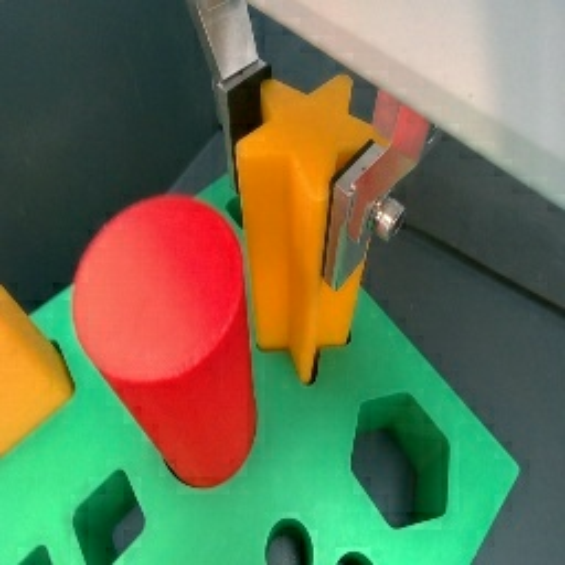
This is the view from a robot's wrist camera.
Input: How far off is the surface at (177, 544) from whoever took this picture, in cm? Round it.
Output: About 16 cm
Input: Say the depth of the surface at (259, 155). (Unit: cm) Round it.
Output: About 12 cm
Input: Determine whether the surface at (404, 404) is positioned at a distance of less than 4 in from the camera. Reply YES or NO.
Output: NO
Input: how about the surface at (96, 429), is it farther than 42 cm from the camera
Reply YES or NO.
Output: NO
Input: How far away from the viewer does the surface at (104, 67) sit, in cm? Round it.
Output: About 24 cm
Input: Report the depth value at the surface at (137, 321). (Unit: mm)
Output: About 96 mm
